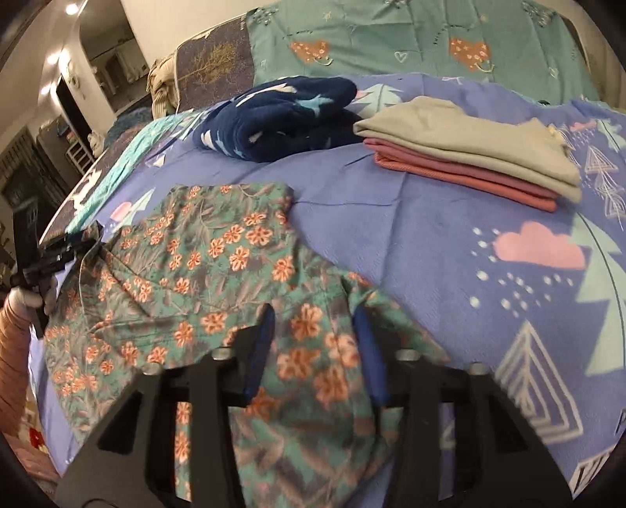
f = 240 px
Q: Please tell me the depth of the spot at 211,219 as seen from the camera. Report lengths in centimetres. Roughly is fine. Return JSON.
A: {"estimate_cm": 22}
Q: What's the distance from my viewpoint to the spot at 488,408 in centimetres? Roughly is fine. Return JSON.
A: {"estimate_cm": 5}
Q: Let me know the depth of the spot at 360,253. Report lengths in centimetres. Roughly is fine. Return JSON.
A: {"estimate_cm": 16}
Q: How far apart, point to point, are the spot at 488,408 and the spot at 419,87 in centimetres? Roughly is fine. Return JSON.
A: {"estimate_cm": 55}
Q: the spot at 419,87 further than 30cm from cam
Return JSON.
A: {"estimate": true}
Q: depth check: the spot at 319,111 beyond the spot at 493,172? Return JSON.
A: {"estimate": true}
